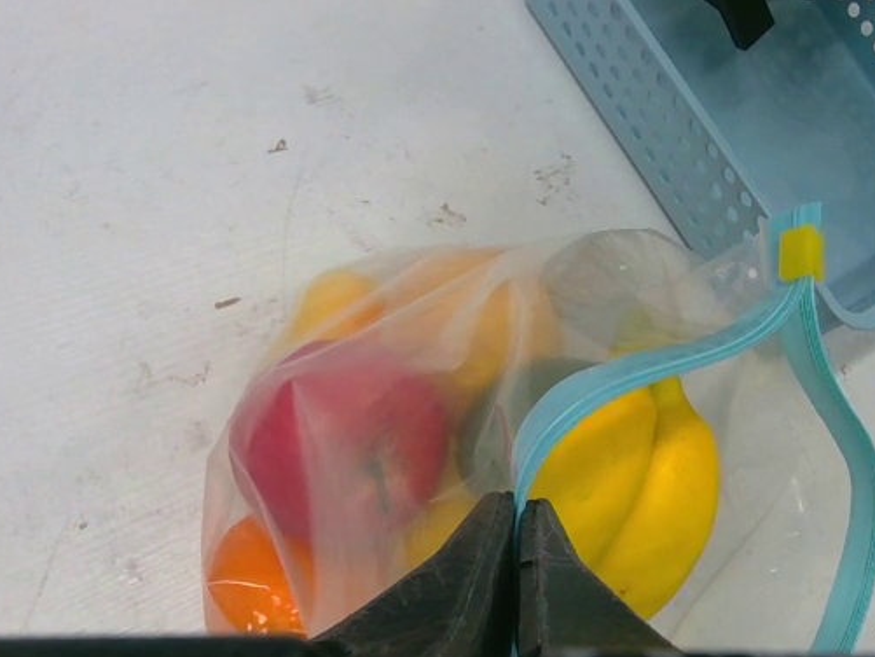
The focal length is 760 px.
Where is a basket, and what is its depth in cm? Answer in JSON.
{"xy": [819, 117], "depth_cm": 48.8}
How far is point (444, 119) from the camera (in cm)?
42.8
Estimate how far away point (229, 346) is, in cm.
37.2
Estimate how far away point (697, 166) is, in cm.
39.4
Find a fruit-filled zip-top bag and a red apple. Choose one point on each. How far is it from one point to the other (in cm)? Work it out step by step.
Fruit-filled zip-top bag: at (413, 411), depth ≈ 26.0 cm
Red apple: at (341, 414), depth ≈ 25.4 cm
Difference in the image plane ≈ 2.3 cm
Depth difference = 26.0 - 25.4 = 0.6 cm
Straight-line distance = sqrt(difference in the image plane^2 + depth difference^2) = sqrt(2.3^2 + 0.6^2) = 2.4 cm
